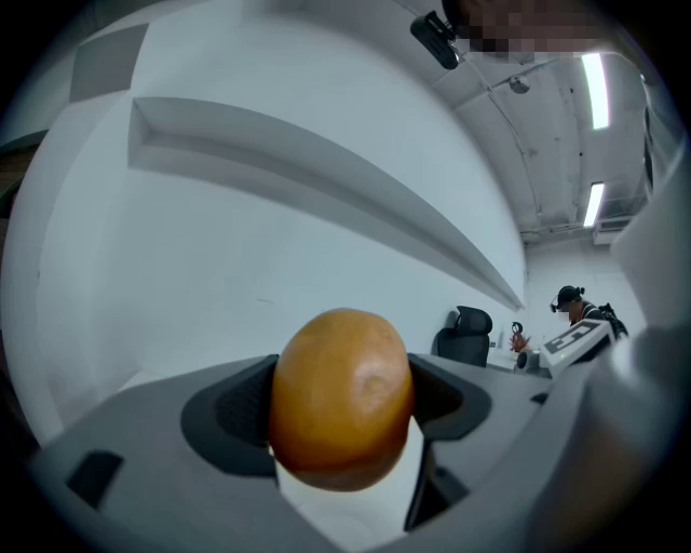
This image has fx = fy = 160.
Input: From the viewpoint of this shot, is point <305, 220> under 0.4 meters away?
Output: no
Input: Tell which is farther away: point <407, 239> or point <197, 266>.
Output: Point <407, 239>, by depth.
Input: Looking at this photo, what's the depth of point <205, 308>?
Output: That's 0.346 meters.
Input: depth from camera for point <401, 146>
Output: Roughly 0.498 meters.
